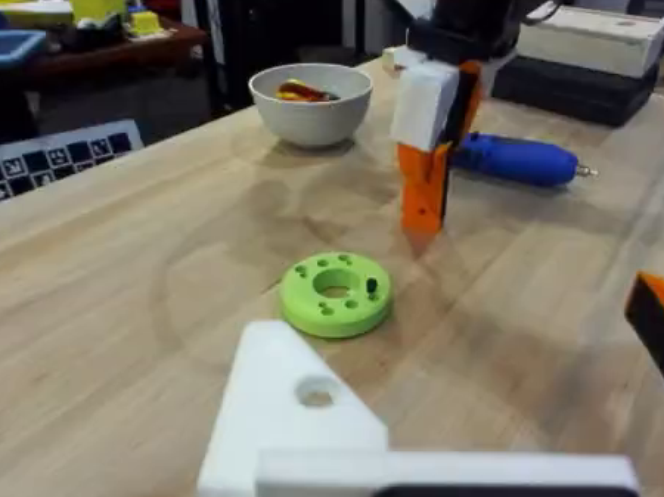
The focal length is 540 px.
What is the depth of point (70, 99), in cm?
323.0
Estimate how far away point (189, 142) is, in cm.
68.4
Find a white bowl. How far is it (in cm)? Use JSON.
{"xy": [315, 124], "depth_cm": 62.3}
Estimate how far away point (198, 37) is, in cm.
153.1
